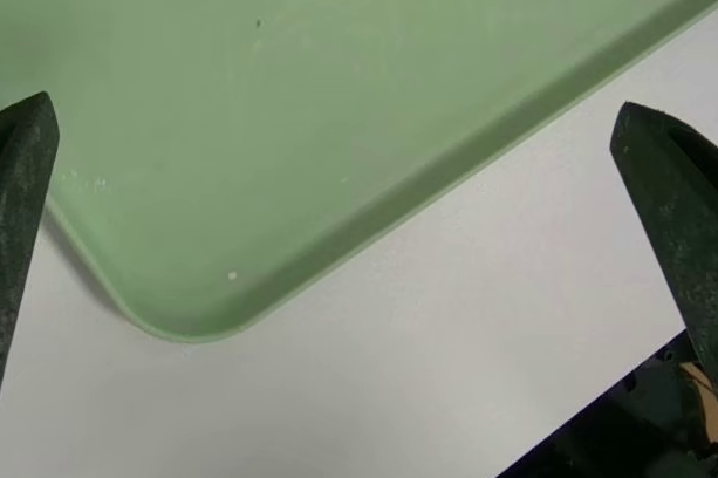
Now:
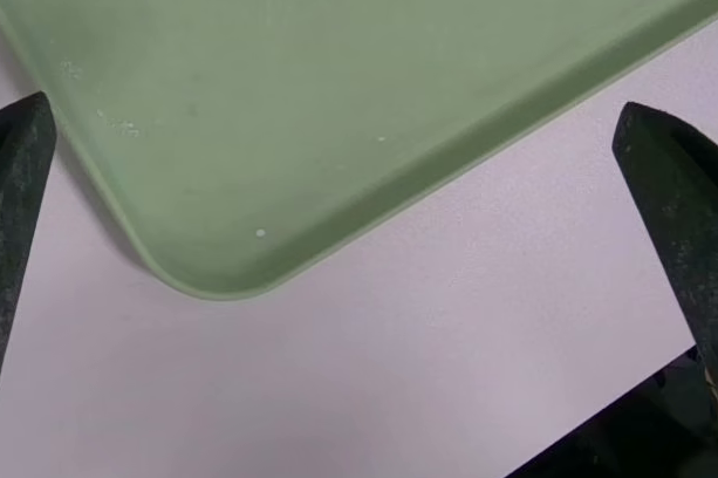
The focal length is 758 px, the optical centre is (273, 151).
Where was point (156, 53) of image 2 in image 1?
[122, 110]
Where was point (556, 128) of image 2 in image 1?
[511, 158]
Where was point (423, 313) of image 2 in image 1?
[392, 340]
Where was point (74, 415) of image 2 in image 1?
[59, 458]
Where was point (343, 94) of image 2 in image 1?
[305, 138]
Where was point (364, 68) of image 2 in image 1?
[324, 113]
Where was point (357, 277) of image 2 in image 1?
[327, 310]
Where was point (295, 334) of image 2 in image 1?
[269, 368]
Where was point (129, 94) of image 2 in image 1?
[98, 150]
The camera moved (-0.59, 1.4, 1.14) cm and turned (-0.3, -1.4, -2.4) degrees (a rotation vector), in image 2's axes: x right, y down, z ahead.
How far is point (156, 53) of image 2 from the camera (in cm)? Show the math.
Match in image 1: (122, 110)
Lens distortion: small
With the camera's turn undone = (122, 110) rotated by (0.3, 1.4, 2.4) degrees = (143, 100)
Shift in y = 100 - 53 = 47 px
Pixels from centre = 100 - 151 = -51 px
Depth = (focal length * move down - pixels from centre * move ahead) / shift = (758 * 1.4 - (-51) * 1.14) / 47 = (1061.2 - (-58.14)) / 47 = 1119.34 / 47 = 23.8 cm
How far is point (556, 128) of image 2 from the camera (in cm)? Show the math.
Match in image 1: (511, 158)
Lens distortion: small
With the camera's turn undone = (511, 158) rotated by (0.3, 1.4, 2.4) degrees = (531, 165)
Shift in y = 165 - 128 = 37 px
Pixels from centre = 165 - 151 = 14 px
Depth = (focal length * move down - pixels from centre * move ahead) / shift = (758 * 1.4 - 14 * 1.14) / 37 = (1061.2 - 15.96) / 37 = 1045.24 / 37 = 28.2 cm
